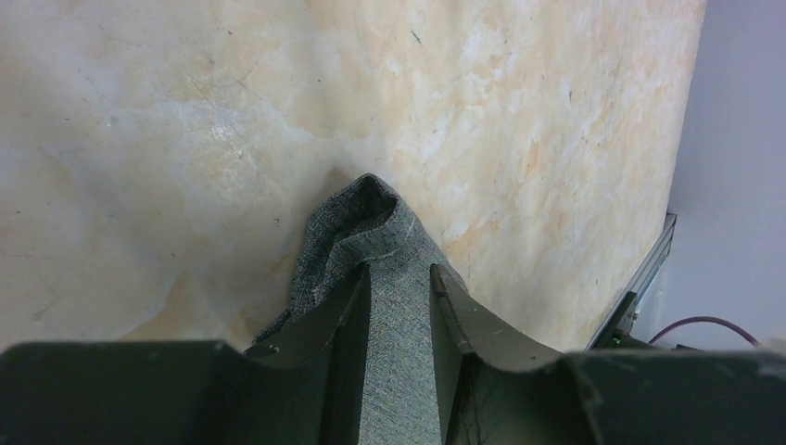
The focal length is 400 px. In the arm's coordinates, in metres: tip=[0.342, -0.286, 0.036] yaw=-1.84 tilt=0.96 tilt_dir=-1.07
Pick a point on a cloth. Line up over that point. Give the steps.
Cloth: at (364, 229)
Going straight down, the gripper lands at: (382, 268)
Gap right in the image ≈ -0.007 m
Gap up in the image ≈ 0.017 m
Image right, in the arm's axes = (cos(yaw), sin(yaw)) = (cos(-1.84), sin(-1.84)) = (-0.266, -0.964)
Image up, in the arm's axes = (-sin(yaw), cos(yaw)) = (0.964, -0.266)
Move = gap right * image right + gap up * image up = -0.007 * (-0.266, -0.964) + 0.017 * (0.964, -0.266) = (0.018, 0.002) m
Goal = tip + move = (0.342, -0.286) + (0.018, 0.002) = (0.360, -0.284) m
Distance to move = sqrt(0.018^2 + 0.002^2) = 0.018 m
Lined up to begin with (within 0.02 m)? 0.018 < 0.02, so yes
